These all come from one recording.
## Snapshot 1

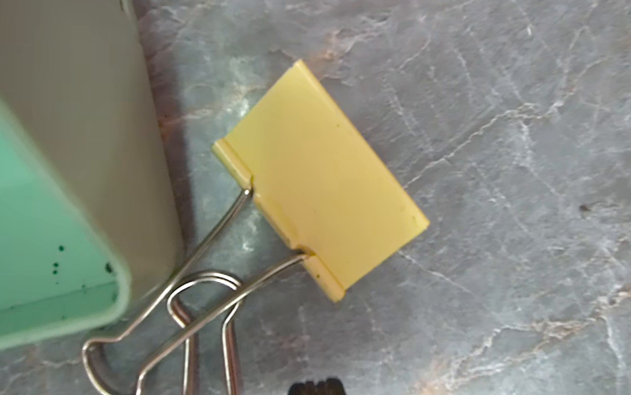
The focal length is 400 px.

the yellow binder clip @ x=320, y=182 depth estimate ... 0.104 m
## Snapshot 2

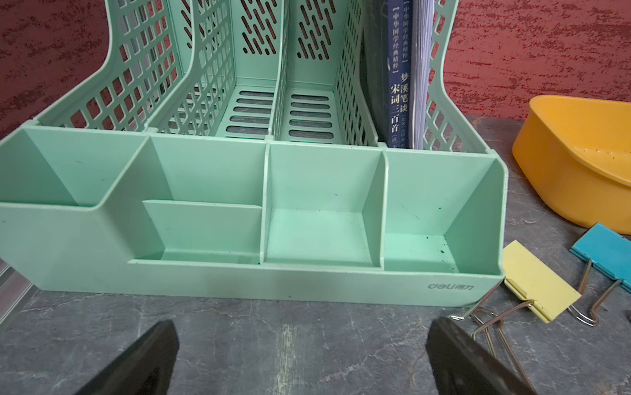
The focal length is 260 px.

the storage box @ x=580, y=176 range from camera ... 0.257 m
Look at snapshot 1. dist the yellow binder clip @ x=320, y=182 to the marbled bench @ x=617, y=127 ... 0.101 m
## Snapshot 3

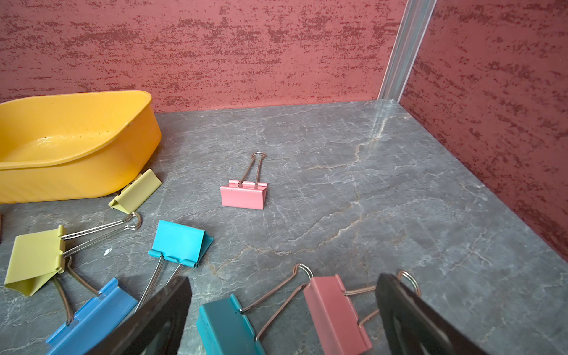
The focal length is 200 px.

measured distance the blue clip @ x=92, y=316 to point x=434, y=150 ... 0.434 m
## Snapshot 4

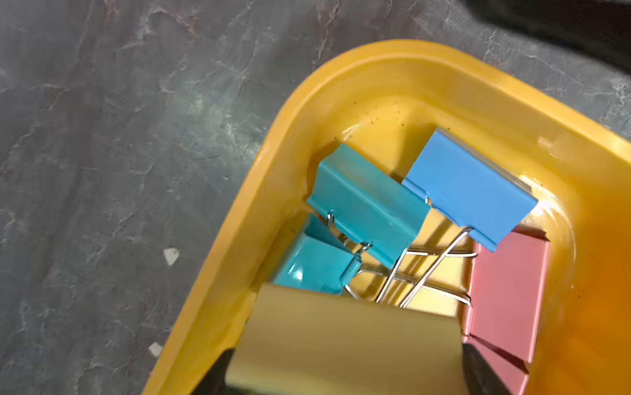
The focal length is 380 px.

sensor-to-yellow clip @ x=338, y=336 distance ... 0.089 m
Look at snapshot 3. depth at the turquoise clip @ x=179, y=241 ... 0.193 m
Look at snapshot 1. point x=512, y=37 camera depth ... 0.126 m
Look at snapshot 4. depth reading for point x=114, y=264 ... 0.220 m
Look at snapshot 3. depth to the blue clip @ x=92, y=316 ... 0.148 m
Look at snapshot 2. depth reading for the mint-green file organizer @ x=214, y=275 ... 0.172 m
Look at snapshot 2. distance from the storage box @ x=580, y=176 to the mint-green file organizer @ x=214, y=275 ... 0.330 m
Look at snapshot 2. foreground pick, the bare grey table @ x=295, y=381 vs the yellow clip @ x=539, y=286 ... the bare grey table
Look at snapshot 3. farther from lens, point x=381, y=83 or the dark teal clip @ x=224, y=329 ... point x=381, y=83
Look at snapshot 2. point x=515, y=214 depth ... 0.282 m
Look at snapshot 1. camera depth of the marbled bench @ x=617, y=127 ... 0.129 m
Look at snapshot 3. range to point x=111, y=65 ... 0.365 m
